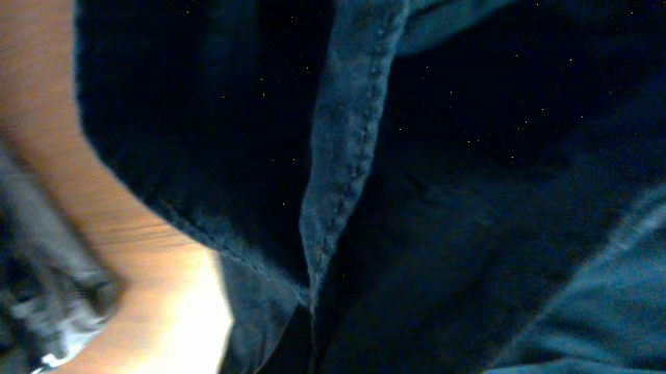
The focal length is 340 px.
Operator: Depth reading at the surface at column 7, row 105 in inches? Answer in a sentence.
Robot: Looking through the camera, the surface at column 7, row 105 is about 12.1 in away.
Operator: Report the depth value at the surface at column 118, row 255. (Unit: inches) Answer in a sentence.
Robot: The surface at column 118, row 255 lies at roughly 13.2 in from the camera.
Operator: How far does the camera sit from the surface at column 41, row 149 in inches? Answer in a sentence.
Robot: Looking through the camera, the surface at column 41, row 149 is about 12.4 in away.
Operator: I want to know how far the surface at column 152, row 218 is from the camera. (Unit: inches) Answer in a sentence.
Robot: The scene depth at the surface at column 152, row 218 is 11.7 in.
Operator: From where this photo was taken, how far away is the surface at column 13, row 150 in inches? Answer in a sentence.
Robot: From the lens, the surface at column 13, row 150 is about 12.9 in away.
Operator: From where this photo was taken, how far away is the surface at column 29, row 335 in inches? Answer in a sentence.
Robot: In this image, the depth of the surface at column 29, row 335 is roughly 14.0 in.
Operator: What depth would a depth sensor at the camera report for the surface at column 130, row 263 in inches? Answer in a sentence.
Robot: The camera is separated from the surface at column 130, row 263 by 13.1 in.
